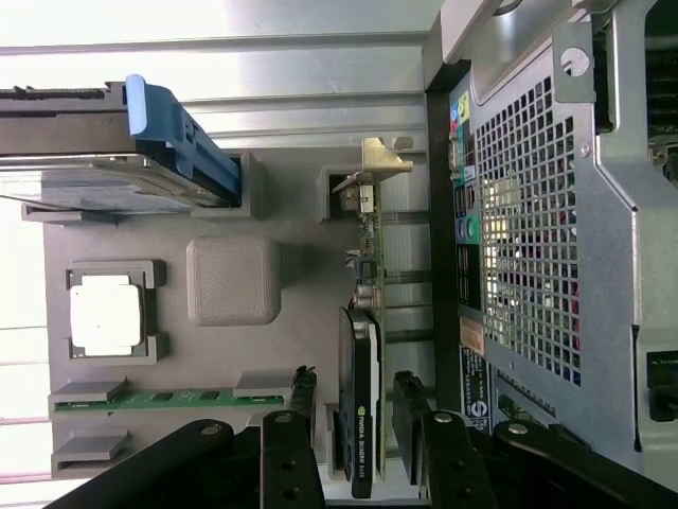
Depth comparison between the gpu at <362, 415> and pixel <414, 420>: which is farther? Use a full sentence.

In terms of distance to the camera, between the gpu at <362, 415> and pixel <414, 420> the larger belongs to the gpu at <362, 415>.

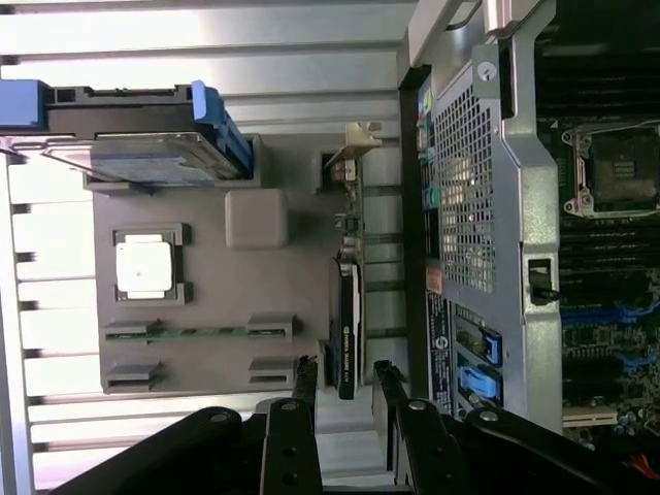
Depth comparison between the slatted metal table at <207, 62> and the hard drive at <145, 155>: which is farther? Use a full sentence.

In terms of distance to the camera, between the slatted metal table at <207, 62> and the hard drive at <145, 155> the larger belongs to the slatted metal table.

